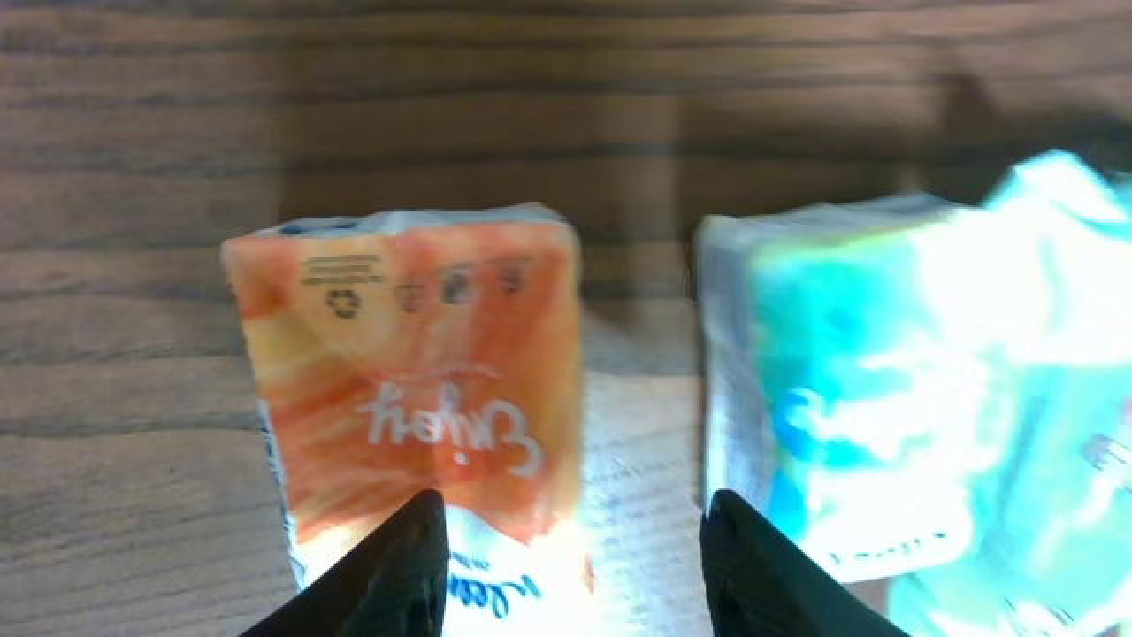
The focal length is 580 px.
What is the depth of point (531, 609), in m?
0.099
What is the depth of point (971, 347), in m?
0.100
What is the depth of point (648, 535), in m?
0.139
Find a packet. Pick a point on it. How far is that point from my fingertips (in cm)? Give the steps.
Where the fingertips would meet: pixel (564, 523), depth ≈ 9.5 cm
Packet: pixel (411, 306), depth ≈ 8.6 cm
Forward = object depth - fingertip depth = 8.6 - 9.5 = -0.9 cm
Right of the fingertips ≈ -2.3 cm
Down from the fingertips ≈ -3.6 cm
Total distance = √(forward² + right² + down²) = √((-0.9)² + (-2.3)² + (-3.6)²) = 4.4 cm
